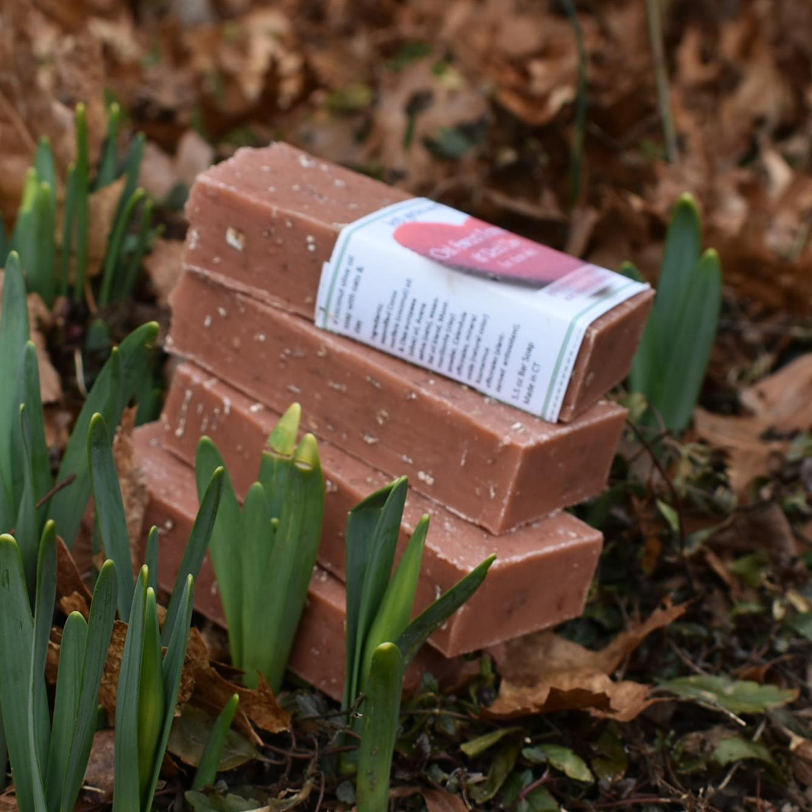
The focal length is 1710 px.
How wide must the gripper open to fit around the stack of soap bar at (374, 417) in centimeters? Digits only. 10.0
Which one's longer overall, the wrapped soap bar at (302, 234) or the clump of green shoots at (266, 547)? wrapped soap bar
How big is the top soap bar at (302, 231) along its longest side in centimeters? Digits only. 9.0
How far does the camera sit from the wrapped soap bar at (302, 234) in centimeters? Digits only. 32.2
